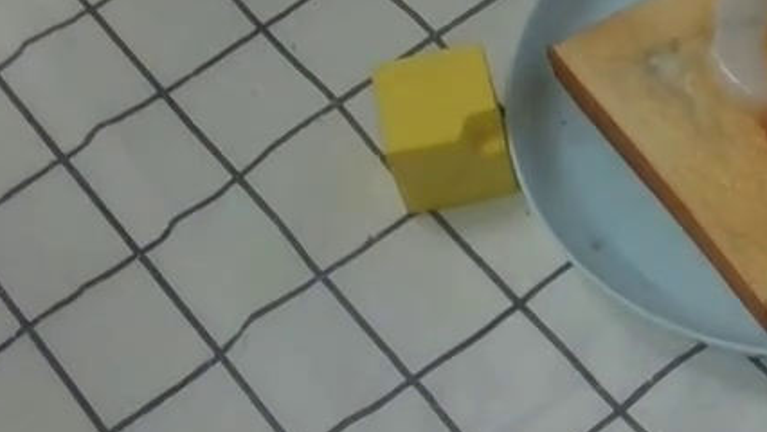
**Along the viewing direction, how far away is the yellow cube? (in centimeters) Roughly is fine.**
49 cm from the camera.

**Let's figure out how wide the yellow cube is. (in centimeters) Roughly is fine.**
It measures about 4 cm.

